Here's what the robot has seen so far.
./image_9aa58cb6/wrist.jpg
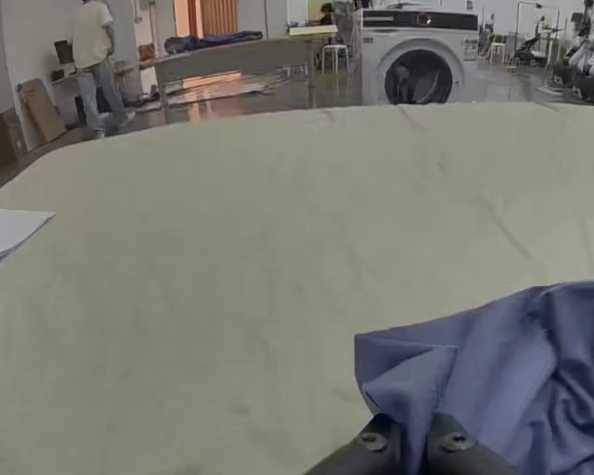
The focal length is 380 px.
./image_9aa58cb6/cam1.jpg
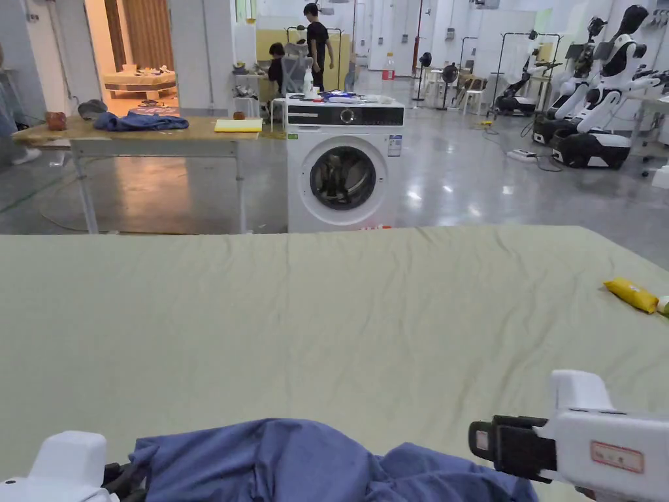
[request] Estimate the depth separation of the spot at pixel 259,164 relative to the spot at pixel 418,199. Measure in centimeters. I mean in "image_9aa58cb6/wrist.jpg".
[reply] 15.8 cm
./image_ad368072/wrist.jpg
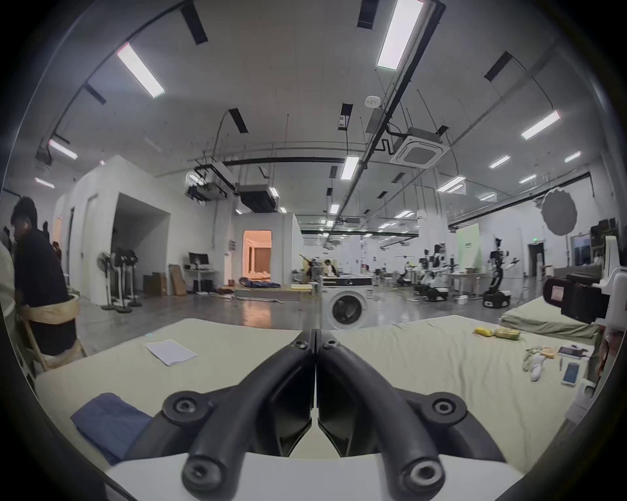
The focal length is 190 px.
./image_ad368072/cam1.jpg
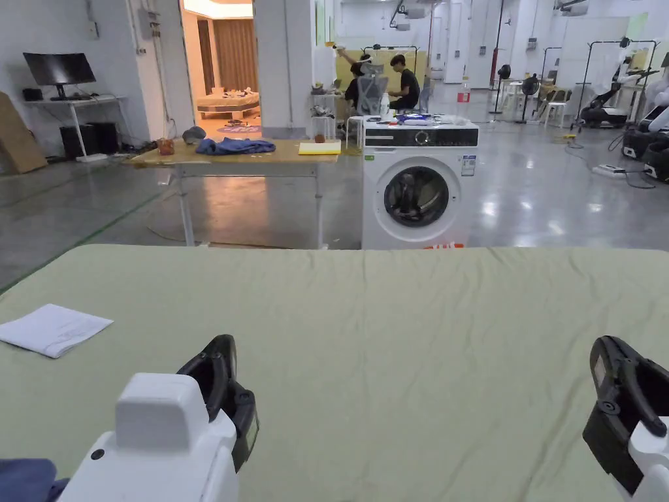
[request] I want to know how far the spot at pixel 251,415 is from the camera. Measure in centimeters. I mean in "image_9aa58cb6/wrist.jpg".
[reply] 21.5 cm
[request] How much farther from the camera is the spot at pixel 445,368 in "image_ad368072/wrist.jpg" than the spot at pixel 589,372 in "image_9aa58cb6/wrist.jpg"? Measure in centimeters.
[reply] 35.3 cm
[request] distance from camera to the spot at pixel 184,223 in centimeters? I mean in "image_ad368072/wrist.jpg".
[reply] 490.0 cm
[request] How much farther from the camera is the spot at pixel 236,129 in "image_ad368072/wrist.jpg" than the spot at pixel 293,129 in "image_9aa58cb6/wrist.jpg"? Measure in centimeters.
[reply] 417.4 cm
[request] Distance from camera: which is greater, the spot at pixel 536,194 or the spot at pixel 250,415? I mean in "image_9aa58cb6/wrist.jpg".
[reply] The spot at pixel 536,194
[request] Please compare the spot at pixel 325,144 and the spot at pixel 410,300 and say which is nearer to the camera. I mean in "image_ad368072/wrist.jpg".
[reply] The spot at pixel 410,300
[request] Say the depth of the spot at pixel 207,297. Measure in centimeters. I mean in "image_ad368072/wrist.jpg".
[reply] 467.8 cm
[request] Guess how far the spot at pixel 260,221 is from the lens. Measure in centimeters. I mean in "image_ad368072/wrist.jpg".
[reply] 704.3 cm
